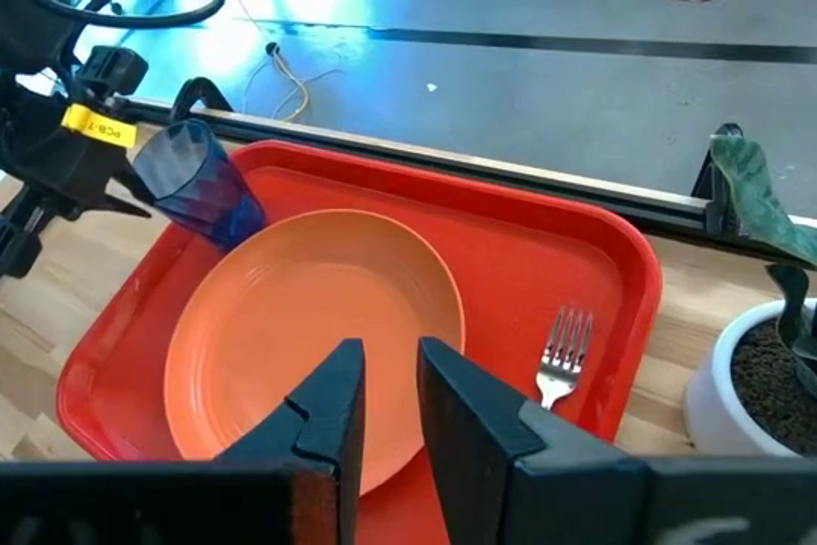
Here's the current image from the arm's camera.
* **the small faceted tumbler fingertip range:** 14 in
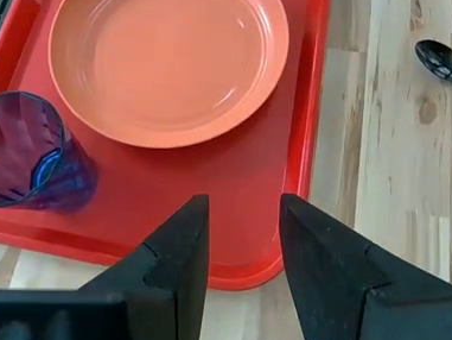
* **the small faceted tumbler fingertip range:** 13 in
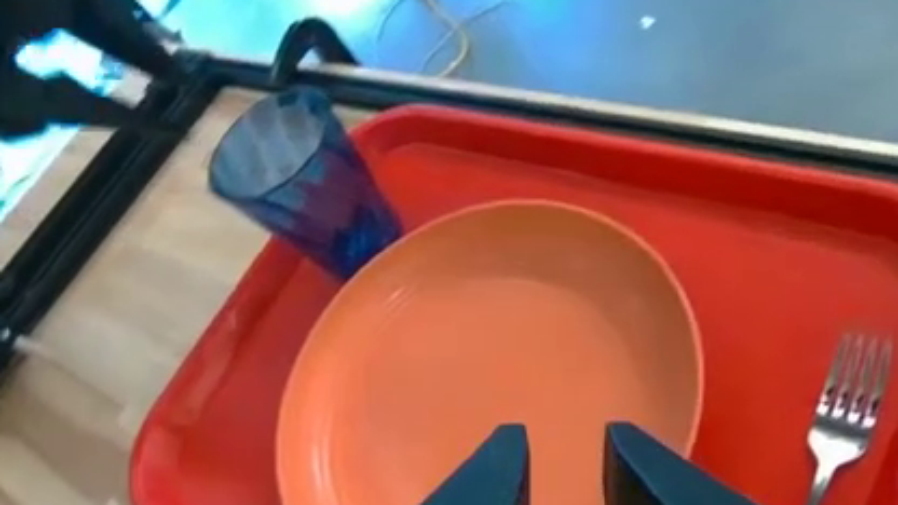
* **the small faceted tumbler fingertip range:** 15 in
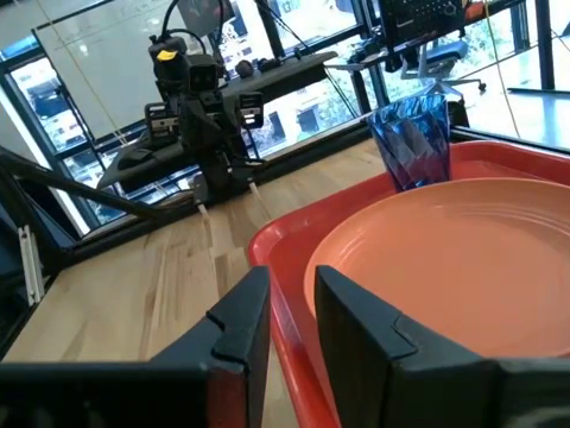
* **the small faceted tumbler fingertip range:** 15 in
